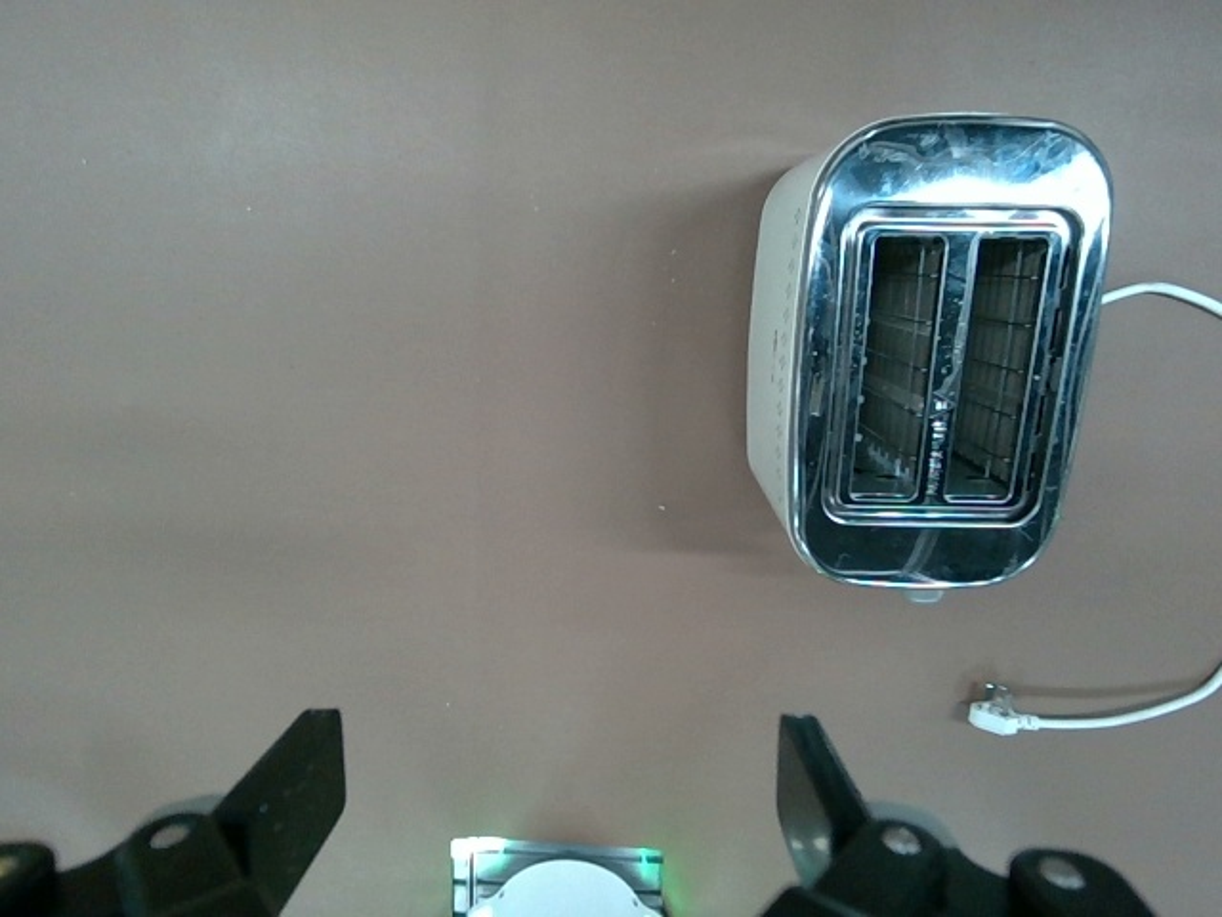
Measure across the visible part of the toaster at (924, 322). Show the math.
True size: about 24.1 cm
Edges: (898, 585), (945, 116)
Size in pixels = sqrt((945 - 898)^2 + (585 - 116)^2) = 471 px
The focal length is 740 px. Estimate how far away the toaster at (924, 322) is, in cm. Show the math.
Distance from the camera = focal length * true size / size in pixels = 740 * 24.1 / 471 = 37.9 cm
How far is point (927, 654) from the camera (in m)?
0.62
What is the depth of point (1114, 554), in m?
0.59
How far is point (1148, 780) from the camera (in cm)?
64.5
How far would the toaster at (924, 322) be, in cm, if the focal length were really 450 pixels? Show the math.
Distance from the camera = focal length * true size / size in pixels = 450 * 24.1 / 471 = 23.0 cm
